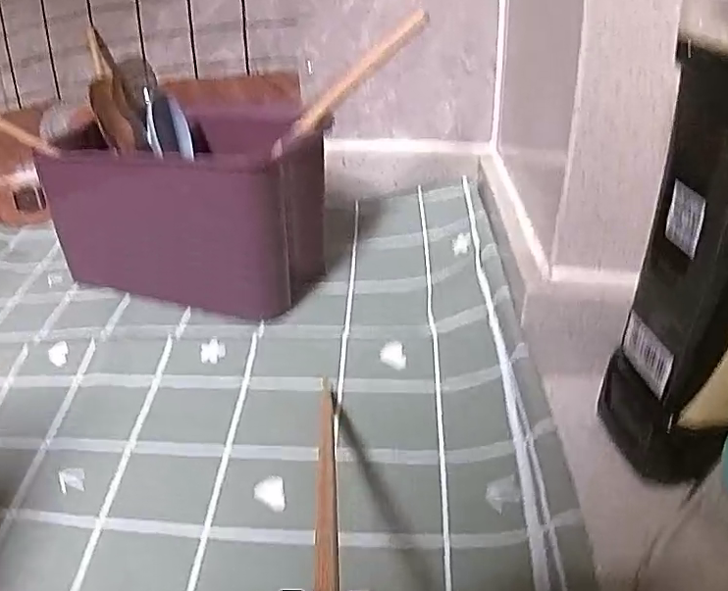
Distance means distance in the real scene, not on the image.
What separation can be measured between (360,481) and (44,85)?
420mm

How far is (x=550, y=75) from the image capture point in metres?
0.297

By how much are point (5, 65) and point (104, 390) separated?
33.0cm

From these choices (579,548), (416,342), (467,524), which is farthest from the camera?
(416,342)

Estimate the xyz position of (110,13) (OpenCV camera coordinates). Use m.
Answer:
(-0.188, -0.236, 0.412)

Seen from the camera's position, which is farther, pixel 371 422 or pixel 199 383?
pixel 199 383

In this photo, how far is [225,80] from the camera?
44.6 centimetres

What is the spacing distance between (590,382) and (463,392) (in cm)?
7.5

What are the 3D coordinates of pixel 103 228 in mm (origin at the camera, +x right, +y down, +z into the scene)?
(-164, -50, 363)

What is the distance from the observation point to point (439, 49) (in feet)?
1.410

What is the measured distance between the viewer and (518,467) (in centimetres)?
24.8

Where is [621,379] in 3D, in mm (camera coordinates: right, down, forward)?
(121, 34, 264)

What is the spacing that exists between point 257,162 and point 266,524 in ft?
0.577

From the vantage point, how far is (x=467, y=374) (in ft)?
0.995

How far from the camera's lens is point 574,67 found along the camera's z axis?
0.254 meters

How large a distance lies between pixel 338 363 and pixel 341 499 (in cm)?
9.2

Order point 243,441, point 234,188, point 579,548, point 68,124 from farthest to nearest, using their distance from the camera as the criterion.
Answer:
1. point 68,124
2. point 234,188
3. point 243,441
4. point 579,548

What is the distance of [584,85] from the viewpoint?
25.1 centimetres

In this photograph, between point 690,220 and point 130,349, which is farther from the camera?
point 130,349

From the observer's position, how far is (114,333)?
350 millimetres

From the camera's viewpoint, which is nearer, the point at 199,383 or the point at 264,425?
the point at 264,425

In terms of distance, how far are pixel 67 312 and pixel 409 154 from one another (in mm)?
277

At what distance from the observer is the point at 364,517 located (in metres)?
0.236
